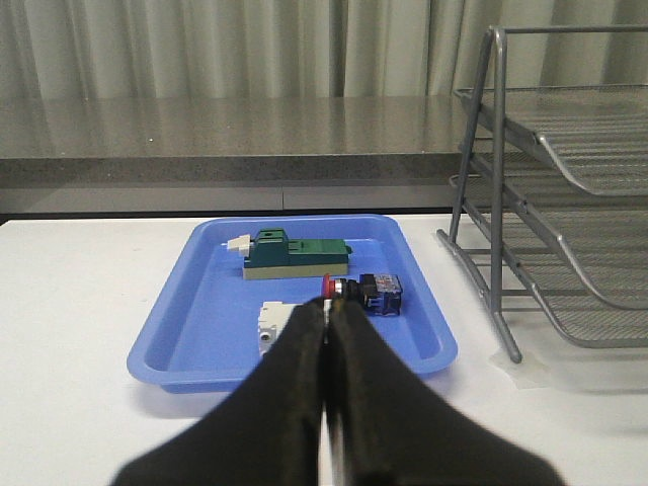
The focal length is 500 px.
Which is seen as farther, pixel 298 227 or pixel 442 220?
pixel 442 220

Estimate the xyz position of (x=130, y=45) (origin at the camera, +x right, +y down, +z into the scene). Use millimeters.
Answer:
(-482, -435, 1240)

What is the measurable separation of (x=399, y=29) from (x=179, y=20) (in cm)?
53.3

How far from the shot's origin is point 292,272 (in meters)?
0.56

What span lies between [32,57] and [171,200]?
2.513 feet

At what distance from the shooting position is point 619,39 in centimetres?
122.5

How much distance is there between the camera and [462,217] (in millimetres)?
702

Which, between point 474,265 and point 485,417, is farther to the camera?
point 474,265

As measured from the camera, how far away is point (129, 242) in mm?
669

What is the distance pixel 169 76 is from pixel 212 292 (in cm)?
86.7

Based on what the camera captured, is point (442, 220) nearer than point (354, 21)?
Yes

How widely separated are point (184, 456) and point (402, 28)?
124.8cm

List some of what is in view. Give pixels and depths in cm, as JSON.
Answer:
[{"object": "button", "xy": [361, 292], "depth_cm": 48.6}, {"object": "green block", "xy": [295, 256], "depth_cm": 55.7}, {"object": "blue tray", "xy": [173, 324], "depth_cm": 45.7}]

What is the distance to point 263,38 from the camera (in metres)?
1.21

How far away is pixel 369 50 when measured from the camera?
123.2 centimetres

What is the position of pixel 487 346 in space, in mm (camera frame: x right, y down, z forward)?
(147, 114, 449)

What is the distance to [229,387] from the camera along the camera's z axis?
0.38 m

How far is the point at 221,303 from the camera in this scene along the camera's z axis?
1.700ft
